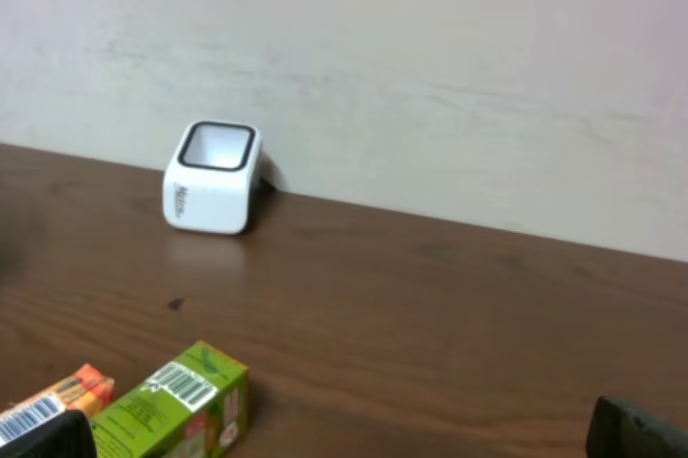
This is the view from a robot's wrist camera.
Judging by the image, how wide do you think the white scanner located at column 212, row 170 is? 8.8 cm.
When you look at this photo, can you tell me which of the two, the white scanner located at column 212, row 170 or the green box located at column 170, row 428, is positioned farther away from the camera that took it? The white scanner.
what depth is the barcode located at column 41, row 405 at 23.0 cm.
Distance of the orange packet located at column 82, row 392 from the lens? 24.1 cm.
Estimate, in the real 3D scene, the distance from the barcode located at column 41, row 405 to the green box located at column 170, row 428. 6.5 cm.
